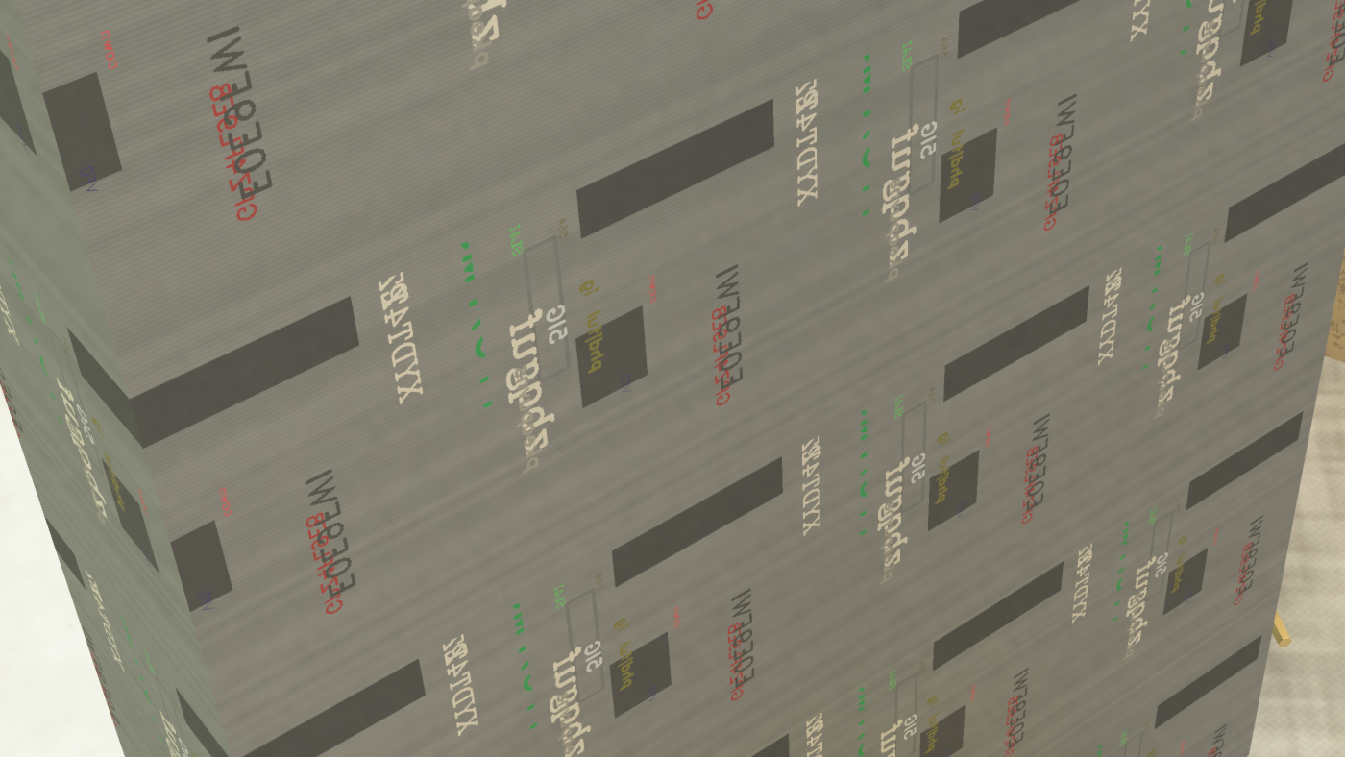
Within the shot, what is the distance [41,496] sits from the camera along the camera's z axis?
29.9cm

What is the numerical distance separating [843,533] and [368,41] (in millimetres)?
129

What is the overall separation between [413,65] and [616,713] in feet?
0.386

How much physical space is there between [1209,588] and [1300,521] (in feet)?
0.378

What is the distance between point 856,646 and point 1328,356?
25.9cm

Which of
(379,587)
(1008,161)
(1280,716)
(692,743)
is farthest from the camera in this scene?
(1280,716)

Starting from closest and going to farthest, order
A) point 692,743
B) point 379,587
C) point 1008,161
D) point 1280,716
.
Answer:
point 379,587
point 1008,161
point 692,743
point 1280,716

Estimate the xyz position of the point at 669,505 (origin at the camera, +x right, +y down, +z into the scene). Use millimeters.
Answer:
(0, 17, 296)

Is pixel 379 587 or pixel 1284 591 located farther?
pixel 1284 591

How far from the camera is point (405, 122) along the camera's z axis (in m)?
0.234

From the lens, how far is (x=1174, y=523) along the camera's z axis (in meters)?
0.387

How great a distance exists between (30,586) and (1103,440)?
1.229 meters

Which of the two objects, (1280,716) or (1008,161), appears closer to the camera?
(1008,161)

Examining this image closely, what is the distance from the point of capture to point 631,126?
0.835 feet

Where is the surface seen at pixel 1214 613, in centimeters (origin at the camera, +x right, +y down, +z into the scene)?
(10.3, 4.5, 41.6)

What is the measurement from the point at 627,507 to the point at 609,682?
1.24 inches

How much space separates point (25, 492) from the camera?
1.542m

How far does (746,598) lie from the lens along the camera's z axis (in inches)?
12.54

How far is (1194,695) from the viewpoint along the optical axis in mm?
430

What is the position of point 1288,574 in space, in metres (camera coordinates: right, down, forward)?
(0.141, 0.045, 0.501)

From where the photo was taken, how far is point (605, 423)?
0.915 feet

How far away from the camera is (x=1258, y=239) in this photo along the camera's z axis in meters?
0.354
